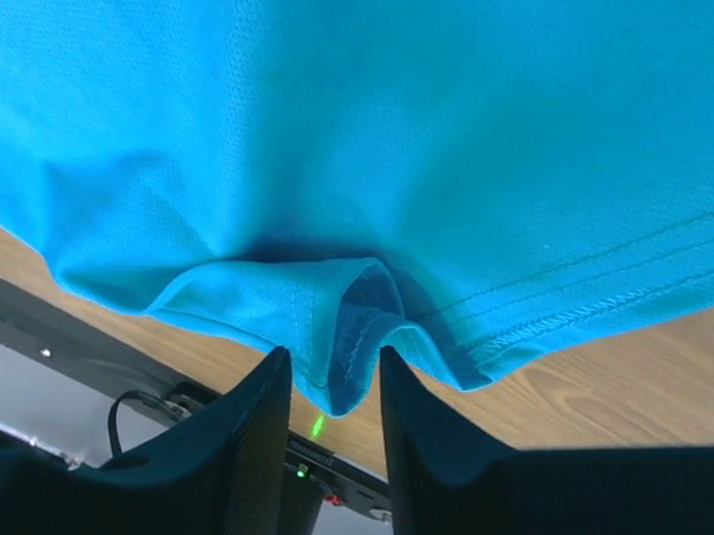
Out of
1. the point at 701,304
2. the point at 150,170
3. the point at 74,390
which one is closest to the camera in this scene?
the point at 701,304

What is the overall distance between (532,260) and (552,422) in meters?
0.112

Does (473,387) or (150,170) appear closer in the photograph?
(150,170)

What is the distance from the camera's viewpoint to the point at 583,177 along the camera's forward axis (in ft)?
0.399

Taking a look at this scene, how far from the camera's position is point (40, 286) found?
280 millimetres

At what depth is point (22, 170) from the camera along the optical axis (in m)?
0.182

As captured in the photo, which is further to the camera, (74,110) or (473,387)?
(473,387)

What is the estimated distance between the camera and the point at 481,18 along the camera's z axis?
0.328 ft

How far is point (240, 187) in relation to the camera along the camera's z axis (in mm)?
152

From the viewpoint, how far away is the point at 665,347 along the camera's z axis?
166 mm

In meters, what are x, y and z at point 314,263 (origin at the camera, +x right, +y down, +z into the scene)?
(-0.013, -0.001, 0.168)

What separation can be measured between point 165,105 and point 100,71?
0.061 feet

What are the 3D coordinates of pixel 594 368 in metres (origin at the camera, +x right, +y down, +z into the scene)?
(0.083, 0.035, 0.186)

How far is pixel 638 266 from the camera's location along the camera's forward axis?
136 mm

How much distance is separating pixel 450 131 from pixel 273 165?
4.9 centimetres

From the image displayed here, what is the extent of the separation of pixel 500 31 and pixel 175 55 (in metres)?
0.075

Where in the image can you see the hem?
(344, 317)

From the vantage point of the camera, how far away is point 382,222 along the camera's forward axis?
0.501ft
